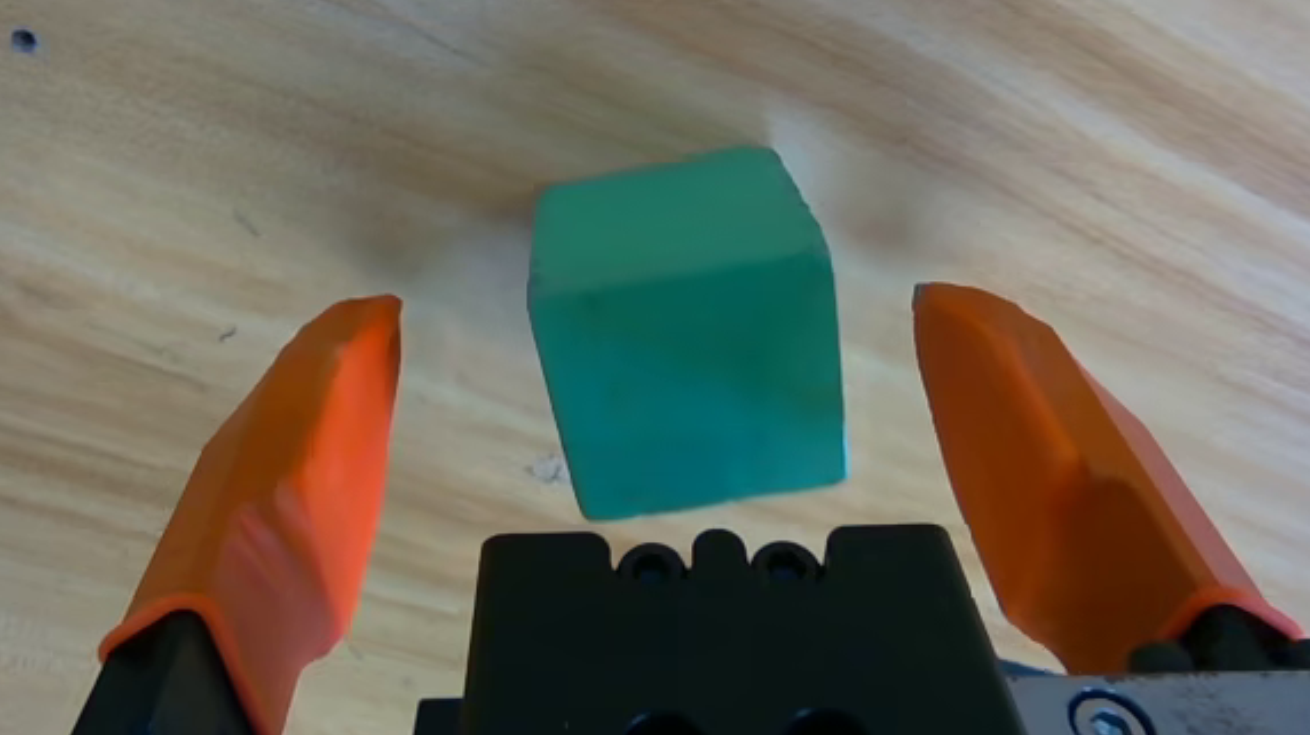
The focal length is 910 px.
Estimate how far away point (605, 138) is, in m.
0.150
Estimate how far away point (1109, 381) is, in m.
0.176
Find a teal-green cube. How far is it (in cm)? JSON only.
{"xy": [683, 312], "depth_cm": 12.0}
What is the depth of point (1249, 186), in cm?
15.6
